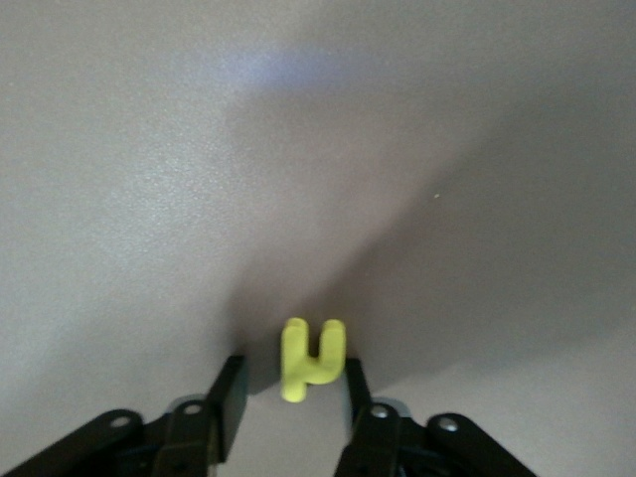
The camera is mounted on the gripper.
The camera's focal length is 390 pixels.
**Question:** What is the true 3D distance from the surface at <500, 271> to the surface at <494, 349>?
**Answer:** 3.3 centimeters.

**Question:** Tell which is farther away: the surface at <494, 349> or the surface at <458, 462>.
**Answer:** The surface at <494, 349>.

**Question:** If you measured from the camera, how much farther would the surface at <121, 375> be than the surface at <104, 178>?
**Answer:** 2.3 centimeters.

**Question:** Along the viewing direction, how far away is the surface at <514, 402>?
**Answer:** 15.6 centimeters.

